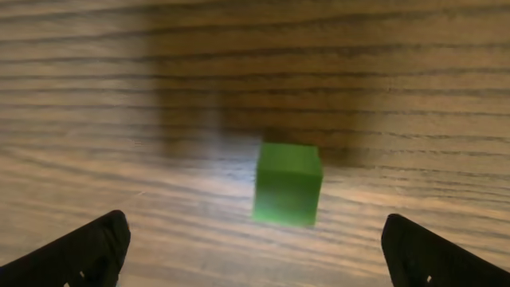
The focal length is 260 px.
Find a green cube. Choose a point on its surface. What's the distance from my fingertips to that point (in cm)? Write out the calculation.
Where the fingertips would meet: at (254, 226), depth ≈ 9.9 cm
Green cube: at (288, 183), depth ≈ 10.5 cm
Ahead = object depth − fingertip depth = 10.5 − 9.9 = 0.6 cm
Right of the fingertips ≈ 1.3 cm
Down from the fingertips ≈ -1.5 cm
Straight-line distance = √(ahead² + right² + down²) = √(0.6² + 1.3² + (-1.5)²) = 2.1 cm
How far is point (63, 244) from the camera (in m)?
0.07
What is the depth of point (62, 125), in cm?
13.9
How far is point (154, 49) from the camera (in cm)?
11.9
